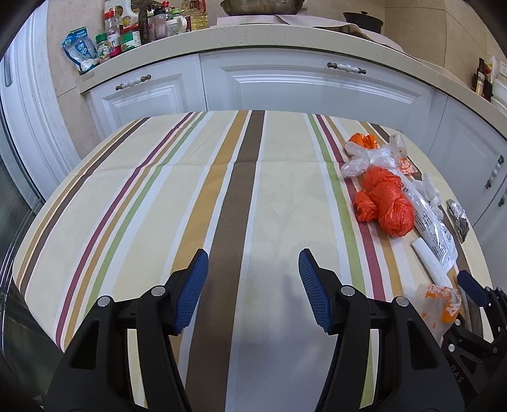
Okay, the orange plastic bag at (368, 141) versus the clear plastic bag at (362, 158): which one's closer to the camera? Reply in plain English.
That's the clear plastic bag.
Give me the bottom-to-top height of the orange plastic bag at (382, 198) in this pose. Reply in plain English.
I'd say 4.6cm.
